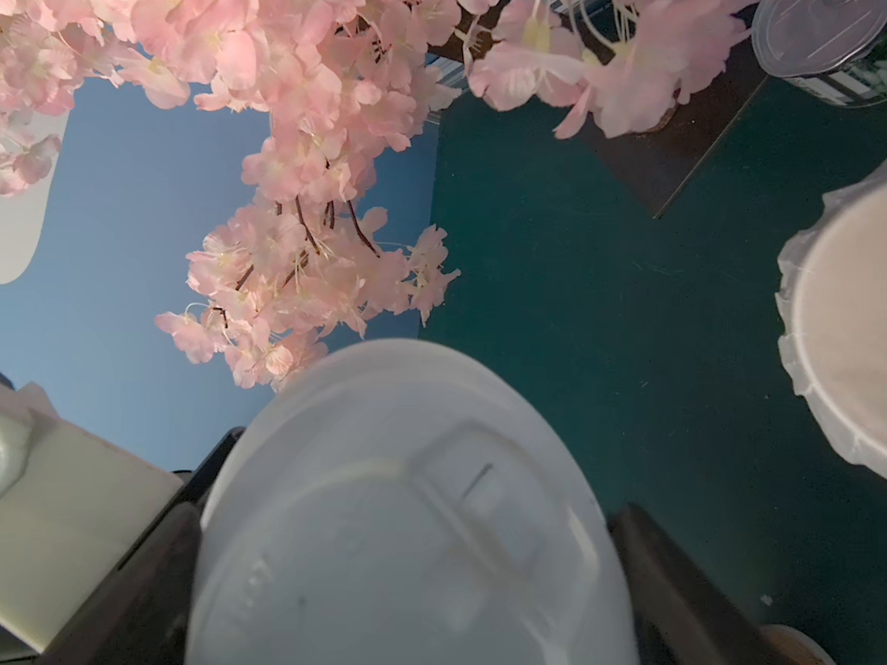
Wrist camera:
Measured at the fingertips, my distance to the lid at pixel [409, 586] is 1.4 cm.
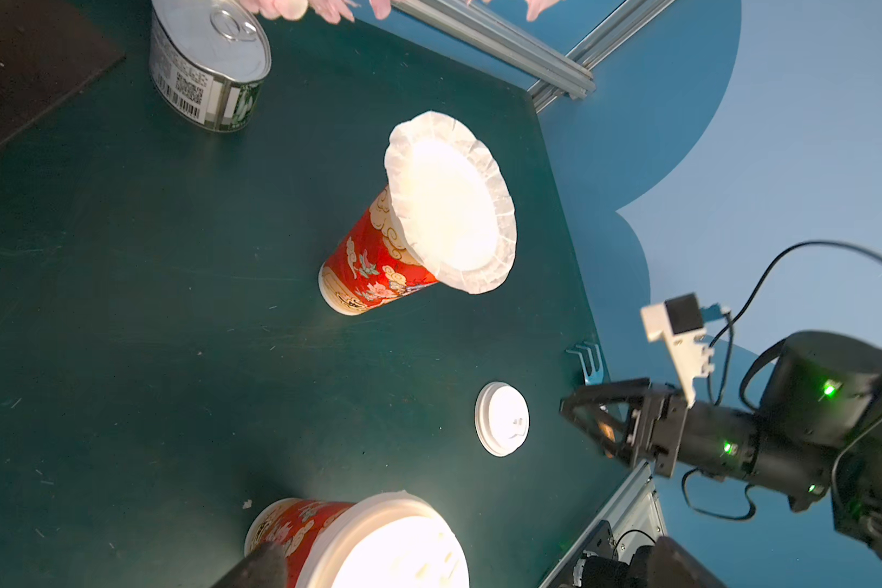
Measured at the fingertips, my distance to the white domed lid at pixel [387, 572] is 9.8 cm.
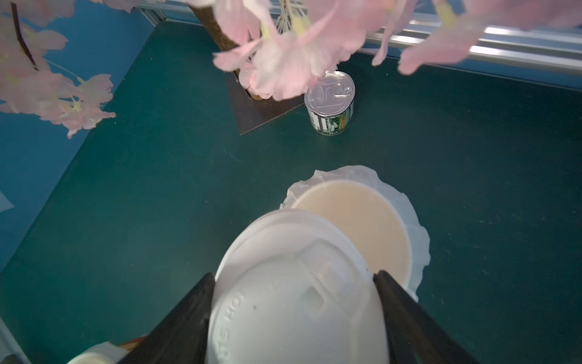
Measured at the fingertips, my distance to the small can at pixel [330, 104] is 26.8 cm.
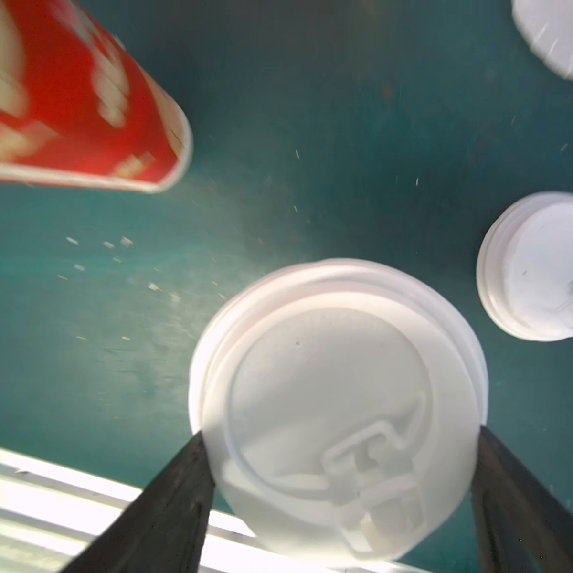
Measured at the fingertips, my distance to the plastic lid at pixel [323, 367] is 2.9 cm.
